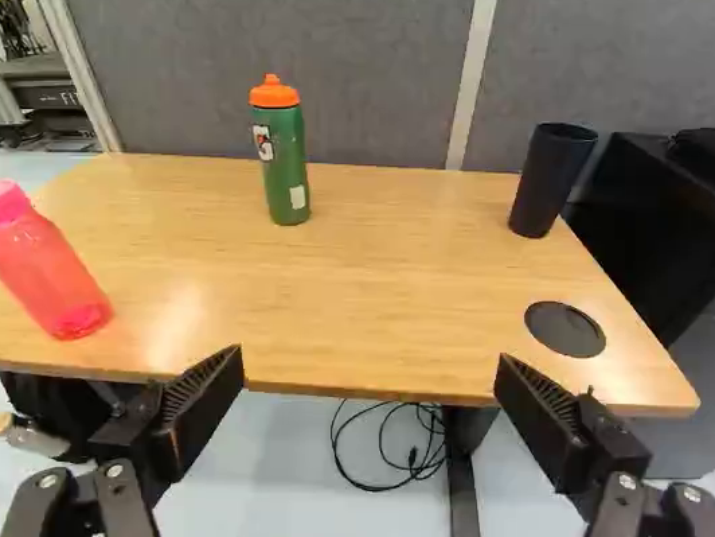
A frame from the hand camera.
Nearer to camera: the spot at (45, 123), or the spot at (660, 86)?
(A) the spot at (45, 123) (B) the spot at (660, 86)
=> B
Which is farther out, the spot at (514, 166) or the spot at (26, 159)?
(A) the spot at (514, 166) (B) the spot at (26, 159)
=> B
I'd like to know the distance between the spot at (43, 331) and the spot at (45, 123).
(A) 213 inches (B) 321 inches (C) 142 inches
=> C
